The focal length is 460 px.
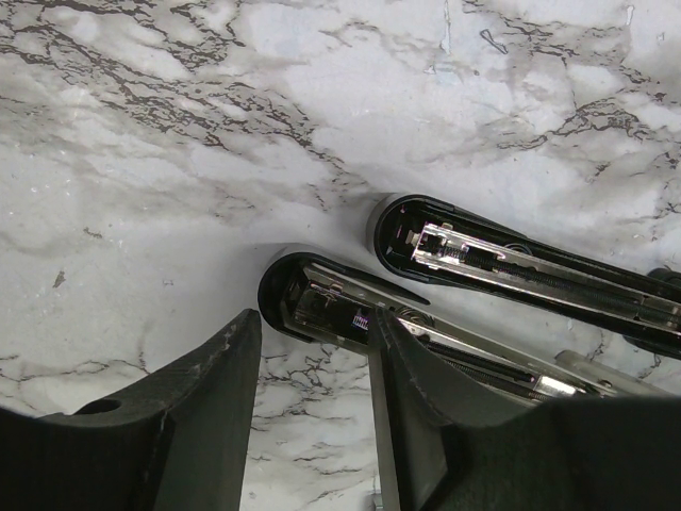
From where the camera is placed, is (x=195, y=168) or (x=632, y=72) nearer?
(x=195, y=168)

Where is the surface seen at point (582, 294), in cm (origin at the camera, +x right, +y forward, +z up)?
(8.9, 16.8, -1.4)

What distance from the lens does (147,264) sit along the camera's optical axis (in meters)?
0.157

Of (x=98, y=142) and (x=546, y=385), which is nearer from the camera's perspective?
(x=98, y=142)

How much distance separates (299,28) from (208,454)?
0.425 ft

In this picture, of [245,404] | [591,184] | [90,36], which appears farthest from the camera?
[591,184]

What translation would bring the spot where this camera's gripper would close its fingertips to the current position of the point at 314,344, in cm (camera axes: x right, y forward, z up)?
(-0.2, 2.9, -1.4)

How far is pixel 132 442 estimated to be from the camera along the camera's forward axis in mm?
50

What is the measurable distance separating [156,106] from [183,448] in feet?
0.377

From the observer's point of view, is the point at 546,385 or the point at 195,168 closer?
the point at 195,168

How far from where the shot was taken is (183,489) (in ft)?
0.225

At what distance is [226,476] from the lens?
9.7cm

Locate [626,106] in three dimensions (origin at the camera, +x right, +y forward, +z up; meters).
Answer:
(0.113, 0.182, 0.059)

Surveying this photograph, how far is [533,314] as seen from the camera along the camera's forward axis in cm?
19.6

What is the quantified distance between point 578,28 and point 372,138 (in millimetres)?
88

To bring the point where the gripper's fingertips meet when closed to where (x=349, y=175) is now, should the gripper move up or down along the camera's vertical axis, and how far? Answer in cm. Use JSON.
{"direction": "up", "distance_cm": 4.9}

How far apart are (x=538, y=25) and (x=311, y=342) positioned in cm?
14.2

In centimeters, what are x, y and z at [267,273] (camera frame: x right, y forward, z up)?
(-2.5, 15.9, -0.6)

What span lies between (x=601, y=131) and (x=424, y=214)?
3.63 inches

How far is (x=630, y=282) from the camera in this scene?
6.75 inches

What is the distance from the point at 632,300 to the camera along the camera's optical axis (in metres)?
0.174

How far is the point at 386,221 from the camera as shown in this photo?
0.145 meters

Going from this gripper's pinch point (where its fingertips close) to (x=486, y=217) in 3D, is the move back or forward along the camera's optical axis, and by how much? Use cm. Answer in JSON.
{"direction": "forward", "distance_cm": 3.2}

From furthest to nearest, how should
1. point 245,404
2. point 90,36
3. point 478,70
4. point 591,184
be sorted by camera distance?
1. point 591,184
2. point 478,70
3. point 90,36
4. point 245,404

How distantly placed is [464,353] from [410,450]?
102mm

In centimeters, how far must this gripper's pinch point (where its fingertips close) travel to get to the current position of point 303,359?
3.6

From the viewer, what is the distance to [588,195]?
18.8cm
